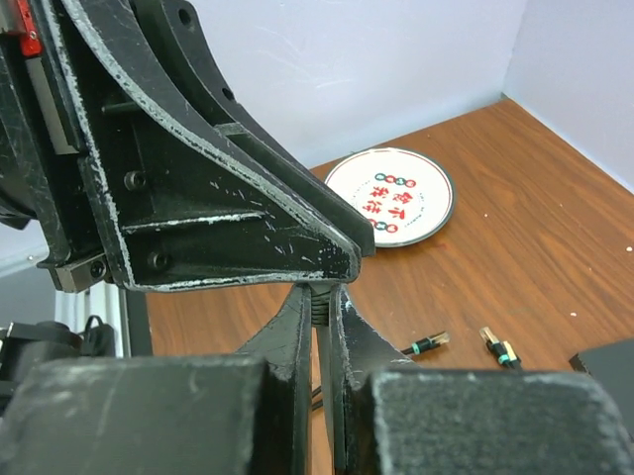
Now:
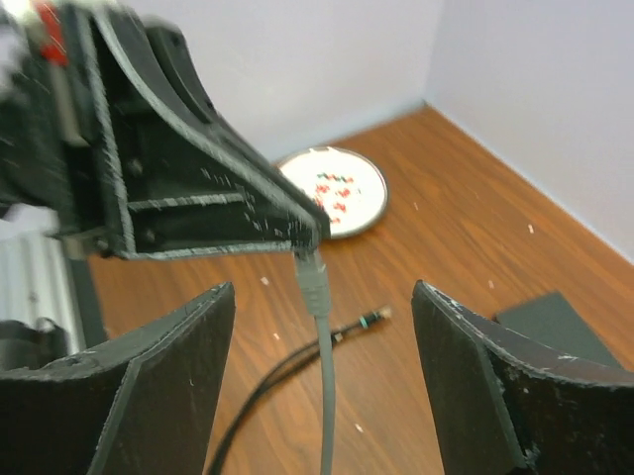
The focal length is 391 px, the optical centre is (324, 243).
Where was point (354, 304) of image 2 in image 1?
[407, 325]
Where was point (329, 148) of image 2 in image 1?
[390, 150]
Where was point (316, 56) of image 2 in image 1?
[380, 47]
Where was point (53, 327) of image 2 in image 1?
[102, 324]
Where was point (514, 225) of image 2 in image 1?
[607, 242]
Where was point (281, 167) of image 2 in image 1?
[336, 170]
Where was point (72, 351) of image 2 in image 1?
[120, 351]
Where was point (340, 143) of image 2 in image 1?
[402, 143]
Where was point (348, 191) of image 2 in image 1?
[408, 195]
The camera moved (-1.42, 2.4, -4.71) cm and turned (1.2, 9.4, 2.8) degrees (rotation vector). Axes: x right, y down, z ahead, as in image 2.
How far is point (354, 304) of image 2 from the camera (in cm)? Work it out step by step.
Same point in image 1: (407, 325)
Lens distortion: small
Without the rotation = (407, 325) rotated by (-1.2, -9.4, -2.8) degrees = (346, 329)
Shift in y = 329 - 304 = 25 px
Pixels from centre = 329 - 243 = 86 px
Depth = (focal length × move down - pixels from centre × move ahead) / shift = (391 × 2.4 - 86 × (-4.71)) / 25 = (938.4 - (-405.06)) / 25 = 1343.46 / 25 = 53.7 cm
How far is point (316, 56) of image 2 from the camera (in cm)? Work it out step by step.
Same point in image 1: (380, 47)
Lens distortion: small
Without the rotation = (380, 47) rotated by (-1.2, -9.4, -2.8) degrees = (306, 58)
Shift in x = 306 - 316 = -10 px
Pixels from centre = 306 - 324 = -18 px
Depth = (focal length × move right - pixels from centre × move ahead) / shift = (391 × (-1.42) - (-18) × (-4.71)) / (-10) = (-555.22 - 84.78) / (-10) = -640 / (-10) = 64.0 cm
